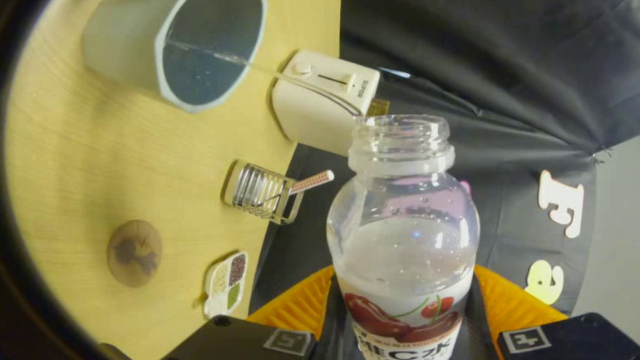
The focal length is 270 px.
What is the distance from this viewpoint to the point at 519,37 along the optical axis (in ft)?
2.076

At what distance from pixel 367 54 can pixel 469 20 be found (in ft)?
1.604

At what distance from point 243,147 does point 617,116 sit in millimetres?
1463

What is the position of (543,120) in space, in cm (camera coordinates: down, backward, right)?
(-31.4, -93.9, 103.0)

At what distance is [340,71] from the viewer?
46.2cm

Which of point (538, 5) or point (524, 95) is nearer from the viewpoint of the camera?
point (538, 5)

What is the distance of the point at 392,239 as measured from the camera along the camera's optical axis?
0.313ft

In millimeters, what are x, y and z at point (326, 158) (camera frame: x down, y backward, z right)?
(-86, -957, 20)

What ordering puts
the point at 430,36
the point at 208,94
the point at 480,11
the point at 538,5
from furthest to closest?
1. the point at 430,36
2. the point at 480,11
3. the point at 538,5
4. the point at 208,94

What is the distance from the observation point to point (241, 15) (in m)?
0.134

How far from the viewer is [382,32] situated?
911mm

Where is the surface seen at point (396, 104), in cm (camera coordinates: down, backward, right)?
(-36.4, -106.7, 31.0)

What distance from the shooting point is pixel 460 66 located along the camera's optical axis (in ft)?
2.974

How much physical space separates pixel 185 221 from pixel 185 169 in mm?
81

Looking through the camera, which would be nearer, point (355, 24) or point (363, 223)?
point (363, 223)

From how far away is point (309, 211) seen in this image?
0.890m

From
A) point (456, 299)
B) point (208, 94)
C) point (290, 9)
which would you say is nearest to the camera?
point (456, 299)

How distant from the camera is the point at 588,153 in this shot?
95.7 centimetres

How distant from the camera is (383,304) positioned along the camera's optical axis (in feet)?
0.314

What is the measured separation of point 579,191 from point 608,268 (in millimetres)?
615

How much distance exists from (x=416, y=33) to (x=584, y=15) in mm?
645

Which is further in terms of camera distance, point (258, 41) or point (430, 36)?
point (430, 36)

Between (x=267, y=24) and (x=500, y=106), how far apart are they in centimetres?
112.4
